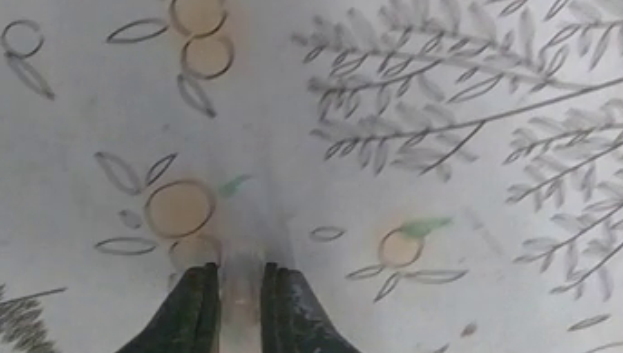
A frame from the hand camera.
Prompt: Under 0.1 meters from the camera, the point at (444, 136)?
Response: No

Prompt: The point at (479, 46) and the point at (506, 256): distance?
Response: 0.042 meters

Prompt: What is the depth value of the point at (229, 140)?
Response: 0.143 meters

